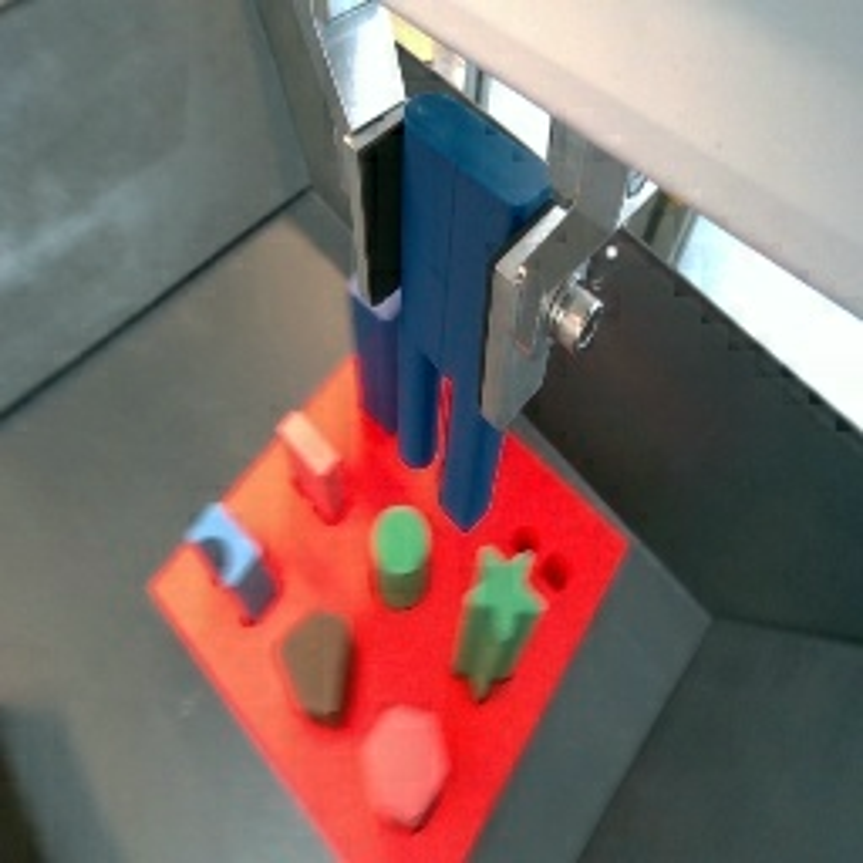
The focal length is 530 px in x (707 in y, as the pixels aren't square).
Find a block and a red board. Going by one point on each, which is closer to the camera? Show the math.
Block: pixel (406, 760), depth ≈ 21.5 cm
Red board: pixel (402, 659), depth ≈ 32.9 cm
Comparison: 21.5 < 32.9
Answer: block
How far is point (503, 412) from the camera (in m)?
0.13
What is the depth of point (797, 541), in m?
0.33
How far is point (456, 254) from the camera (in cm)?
13.1
